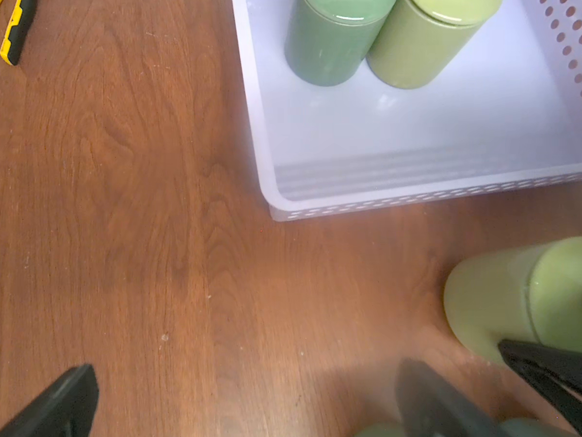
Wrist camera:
Prompt: Compute the distance between the fingertips and the tea canister @ <536, 293>. (in inches) No need to be exact.
Response: 7

